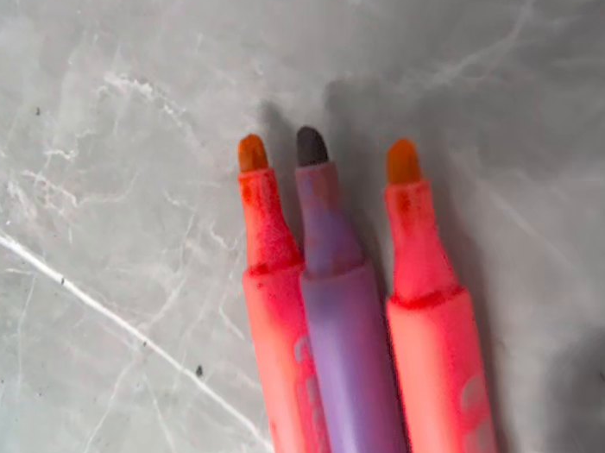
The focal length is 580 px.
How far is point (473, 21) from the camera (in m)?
0.10
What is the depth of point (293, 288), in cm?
12.0
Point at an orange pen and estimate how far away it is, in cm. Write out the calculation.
Position in the image: (432, 313)
Edge pixels: (411, 451), (494, 437)
Size in pixels = √((494 - 411)² + (451 - 437)²) = 84 px
Actual size ≈ 1.5 cm
Distance = focal length × actual size / size in pixels = 580 × 1.5 / 84 = 10.4 cm
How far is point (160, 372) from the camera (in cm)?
16.9
